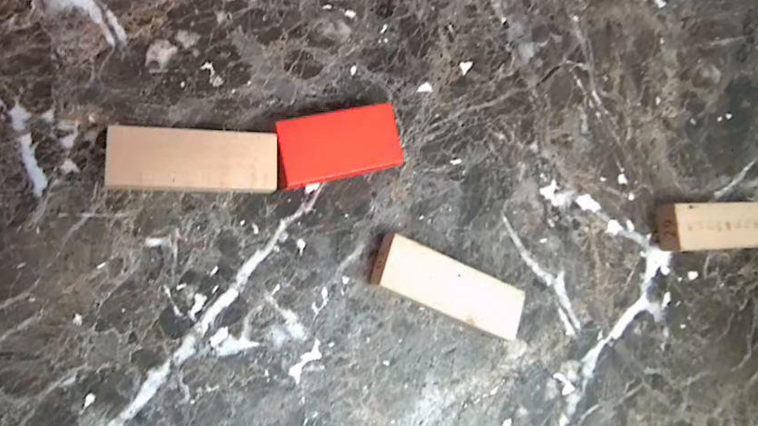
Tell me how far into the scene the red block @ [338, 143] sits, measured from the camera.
29.0 cm
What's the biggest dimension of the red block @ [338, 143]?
6.0 cm
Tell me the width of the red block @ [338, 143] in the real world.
3.0 cm
